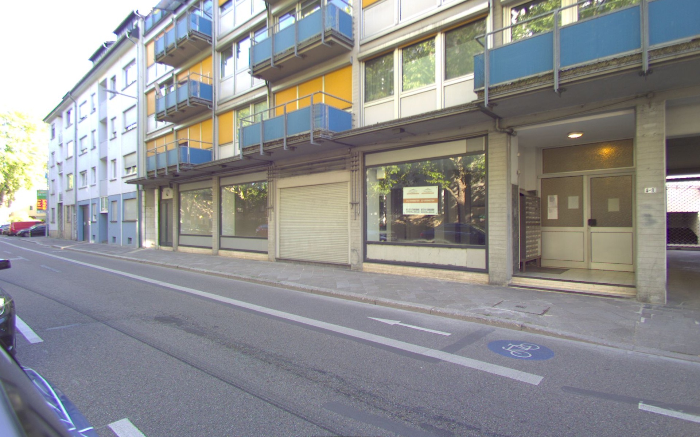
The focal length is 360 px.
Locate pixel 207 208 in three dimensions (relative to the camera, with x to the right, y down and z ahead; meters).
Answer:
(-7.38, -0.47, 19.59)

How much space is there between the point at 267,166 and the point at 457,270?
25.6 ft

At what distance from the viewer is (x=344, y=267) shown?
10.9 metres

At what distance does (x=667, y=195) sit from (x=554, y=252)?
11.5ft

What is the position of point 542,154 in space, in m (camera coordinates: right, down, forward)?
(5.19, -1.60, 9.53)

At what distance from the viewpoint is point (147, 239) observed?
2113 cm

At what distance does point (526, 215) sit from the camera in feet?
27.2

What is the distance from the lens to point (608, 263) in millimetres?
8618

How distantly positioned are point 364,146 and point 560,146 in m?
5.04

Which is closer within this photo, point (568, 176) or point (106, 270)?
point (568, 176)

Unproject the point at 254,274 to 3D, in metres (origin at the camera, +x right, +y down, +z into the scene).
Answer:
(-2.62, 1.63, 10.60)

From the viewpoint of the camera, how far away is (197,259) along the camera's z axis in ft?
49.6

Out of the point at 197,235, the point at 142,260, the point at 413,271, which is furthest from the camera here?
the point at 197,235

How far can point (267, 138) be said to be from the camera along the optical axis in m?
11.0

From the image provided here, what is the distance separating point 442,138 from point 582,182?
3614 mm

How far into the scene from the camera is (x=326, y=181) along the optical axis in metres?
11.5

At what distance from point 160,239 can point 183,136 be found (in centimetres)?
565

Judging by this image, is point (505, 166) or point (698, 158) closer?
point (505, 166)

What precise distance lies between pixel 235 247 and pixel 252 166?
11.0 ft

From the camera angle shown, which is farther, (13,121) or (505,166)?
(13,121)

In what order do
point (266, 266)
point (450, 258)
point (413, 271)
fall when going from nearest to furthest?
point (450, 258) < point (413, 271) < point (266, 266)

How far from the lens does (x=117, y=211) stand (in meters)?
24.4

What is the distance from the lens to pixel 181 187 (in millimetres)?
18175
